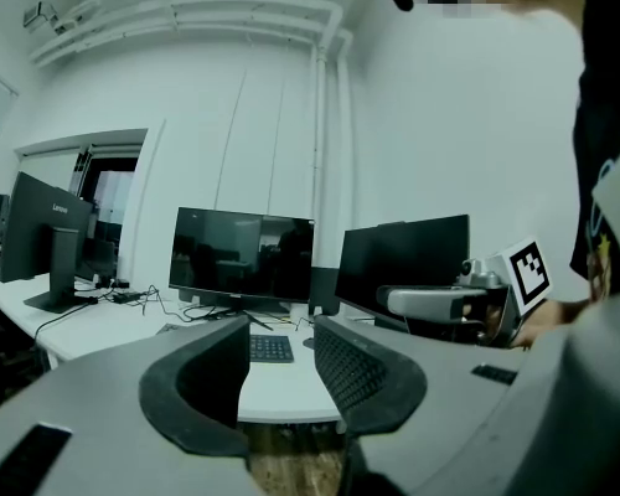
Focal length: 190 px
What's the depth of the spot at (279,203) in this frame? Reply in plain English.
Looking through the camera, the spot at (279,203) is about 102.7 cm away.

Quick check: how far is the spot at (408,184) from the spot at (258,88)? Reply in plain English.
The estimated distance from the spot at (258,88) to the spot at (408,184) is 118.1 cm.

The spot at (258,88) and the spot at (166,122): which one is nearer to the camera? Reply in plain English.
Of the spot at (258,88) and the spot at (166,122), the one in front from the camera's view is the spot at (166,122).

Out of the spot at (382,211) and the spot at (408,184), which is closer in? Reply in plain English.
Between the spot at (382,211) and the spot at (408,184), the one more in the foreground is the spot at (408,184).

